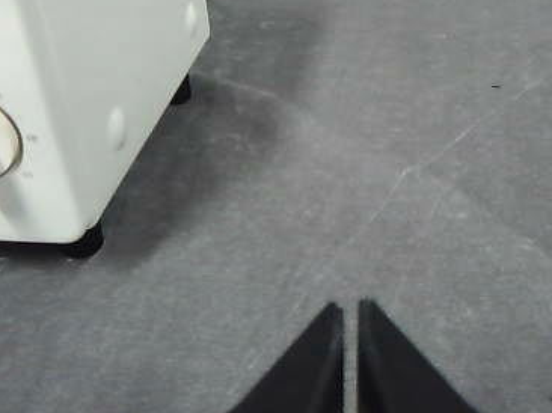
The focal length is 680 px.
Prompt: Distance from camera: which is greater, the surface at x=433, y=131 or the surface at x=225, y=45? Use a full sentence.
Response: Comparing the surface at x=225, y=45 and the surface at x=433, y=131, the more distant object is the surface at x=225, y=45.

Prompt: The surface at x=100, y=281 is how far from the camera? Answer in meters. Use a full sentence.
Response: From where the picture was taken, the surface at x=100, y=281 is about 0.306 m away.

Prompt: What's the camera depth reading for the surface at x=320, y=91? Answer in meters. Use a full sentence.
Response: The camera's distance to the surface at x=320, y=91 comes out to 0.432 m.

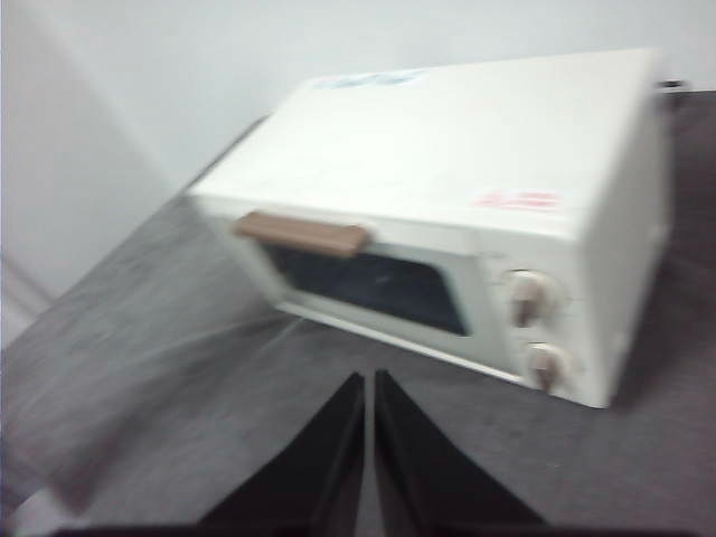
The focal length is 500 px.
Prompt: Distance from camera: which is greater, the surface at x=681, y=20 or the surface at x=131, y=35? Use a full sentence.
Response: Comparing the surface at x=131, y=35 and the surface at x=681, y=20, the more distant object is the surface at x=131, y=35.

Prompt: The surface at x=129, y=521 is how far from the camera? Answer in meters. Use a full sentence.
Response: From where the picture was taken, the surface at x=129, y=521 is about 0.486 m away.

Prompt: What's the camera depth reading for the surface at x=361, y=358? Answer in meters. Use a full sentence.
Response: The camera's distance to the surface at x=361, y=358 comes out to 0.526 m.

